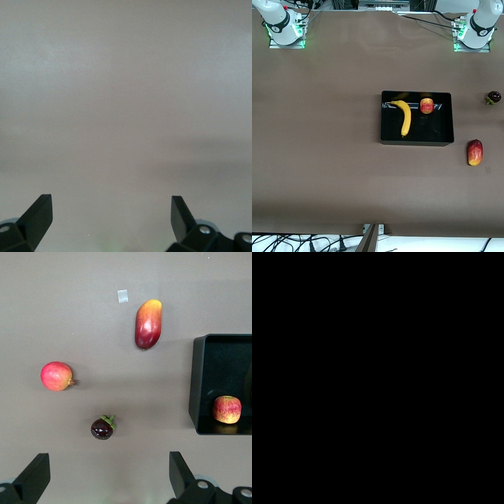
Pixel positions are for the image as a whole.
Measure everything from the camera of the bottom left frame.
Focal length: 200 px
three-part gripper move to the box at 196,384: Right by 19.0 cm, then up by 2.3 cm, then forward by 34.0 cm
